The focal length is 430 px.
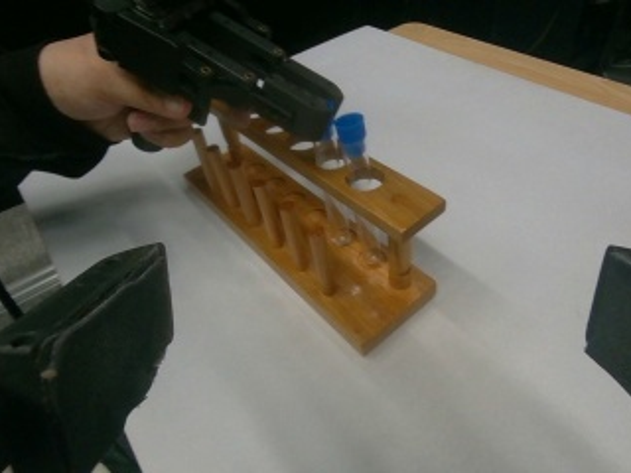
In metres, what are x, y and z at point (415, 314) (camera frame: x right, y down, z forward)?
(0.066, 0.051, 0.278)

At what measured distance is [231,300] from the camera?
1.003 feet

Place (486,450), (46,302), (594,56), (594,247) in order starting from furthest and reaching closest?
(594,56)
(594,247)
(486,450)
(46,302)

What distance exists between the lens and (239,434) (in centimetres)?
23.9

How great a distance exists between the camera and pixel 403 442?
224 mm

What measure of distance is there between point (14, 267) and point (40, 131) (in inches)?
46.98

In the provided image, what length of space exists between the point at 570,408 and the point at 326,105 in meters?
0.211

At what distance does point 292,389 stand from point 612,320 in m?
0.203

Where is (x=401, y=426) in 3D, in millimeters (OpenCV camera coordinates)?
(47, 103, 230)

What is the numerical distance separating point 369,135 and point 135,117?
23.5cm

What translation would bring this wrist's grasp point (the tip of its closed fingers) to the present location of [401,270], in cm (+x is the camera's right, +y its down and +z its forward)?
(3.9, 1.5, 15.2)

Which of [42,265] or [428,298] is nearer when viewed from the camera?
[428,298]

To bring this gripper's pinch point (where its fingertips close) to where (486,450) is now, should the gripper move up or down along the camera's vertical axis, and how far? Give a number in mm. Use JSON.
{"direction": "down", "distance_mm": 104}

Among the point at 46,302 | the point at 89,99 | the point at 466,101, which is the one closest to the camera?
the point at 46,302

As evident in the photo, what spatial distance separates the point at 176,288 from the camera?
1.051ft

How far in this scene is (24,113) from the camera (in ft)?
0.930

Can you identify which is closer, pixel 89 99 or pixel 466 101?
pixel 89 99

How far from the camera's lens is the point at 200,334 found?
290 mm

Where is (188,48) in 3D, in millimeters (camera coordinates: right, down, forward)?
(-64, -95, 218)

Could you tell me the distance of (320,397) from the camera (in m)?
0.248

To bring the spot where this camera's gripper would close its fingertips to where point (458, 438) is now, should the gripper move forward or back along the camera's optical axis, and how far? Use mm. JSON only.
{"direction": "forward", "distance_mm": 110}

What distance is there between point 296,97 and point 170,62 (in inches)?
2.58

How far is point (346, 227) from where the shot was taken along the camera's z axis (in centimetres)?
32.2

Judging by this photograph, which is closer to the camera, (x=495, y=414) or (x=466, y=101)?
(x=495, y=414)

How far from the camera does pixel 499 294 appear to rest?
11.04 inches

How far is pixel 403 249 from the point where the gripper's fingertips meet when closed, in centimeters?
14.1

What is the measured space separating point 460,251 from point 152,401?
0.228m
